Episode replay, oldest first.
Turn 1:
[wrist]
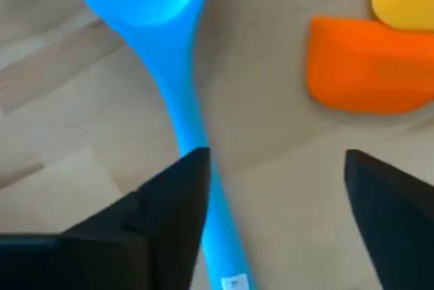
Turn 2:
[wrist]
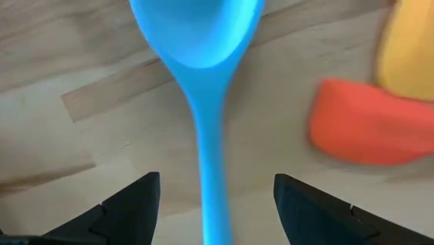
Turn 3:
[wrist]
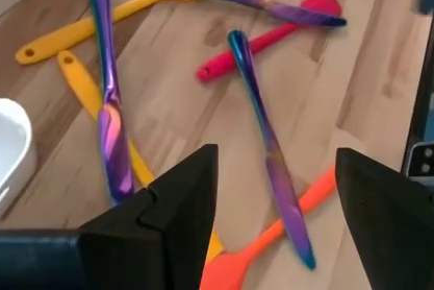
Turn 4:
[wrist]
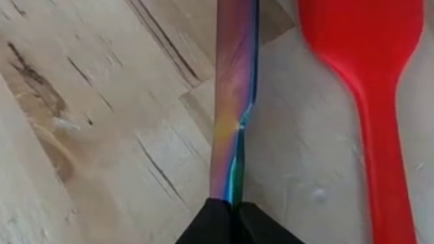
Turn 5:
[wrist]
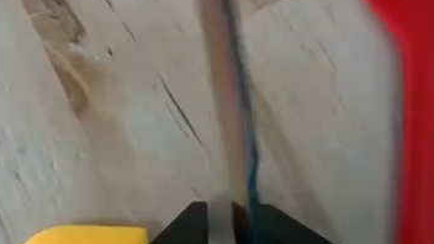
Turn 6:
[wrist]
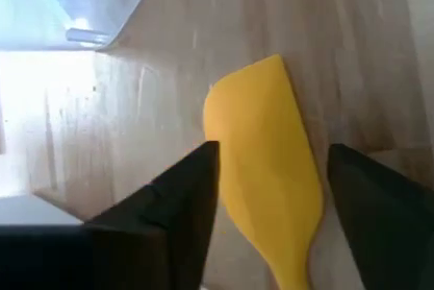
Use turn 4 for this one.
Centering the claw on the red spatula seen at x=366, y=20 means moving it 2 inches to the right and 2 inches up.
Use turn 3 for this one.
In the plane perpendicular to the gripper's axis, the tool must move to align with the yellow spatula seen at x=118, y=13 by 5 inches to the left and 1 inch up.
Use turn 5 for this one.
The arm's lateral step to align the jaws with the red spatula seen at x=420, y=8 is 2 inches to the right.
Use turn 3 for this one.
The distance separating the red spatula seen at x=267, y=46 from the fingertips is 10 inches.
